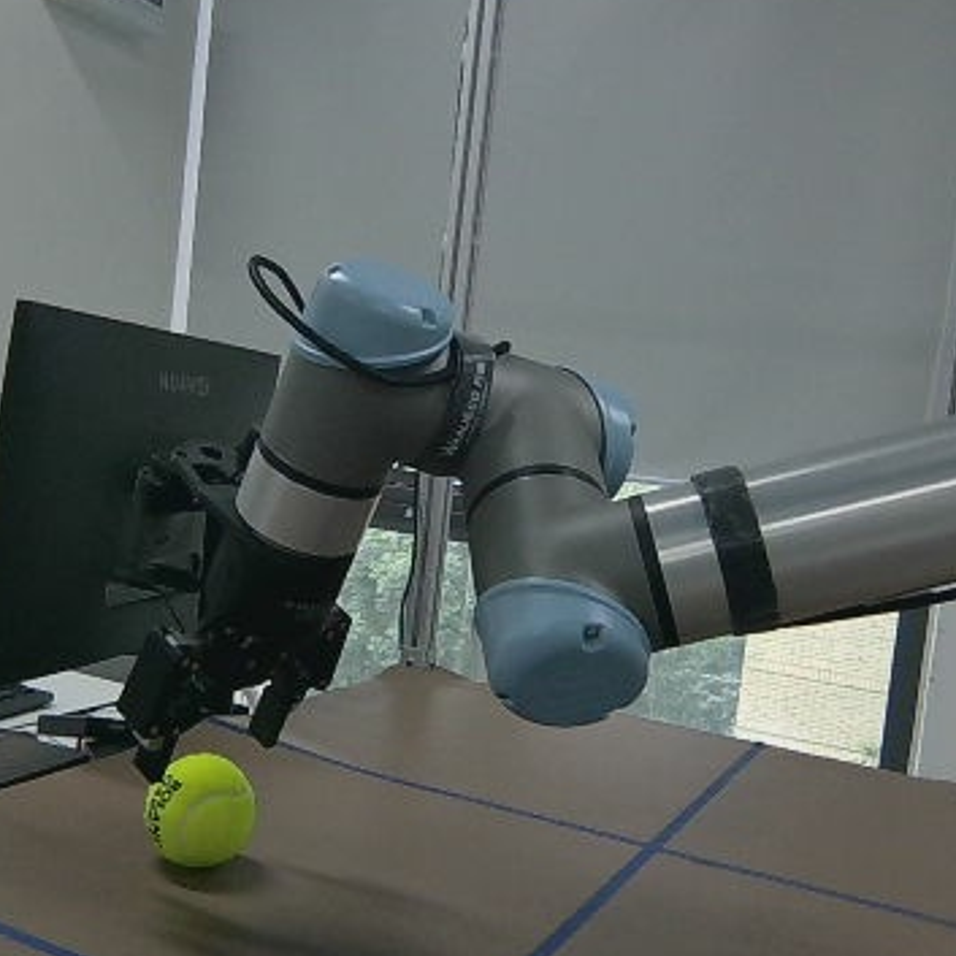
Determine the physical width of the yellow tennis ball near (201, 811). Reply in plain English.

Close to 6.7 centimetres.

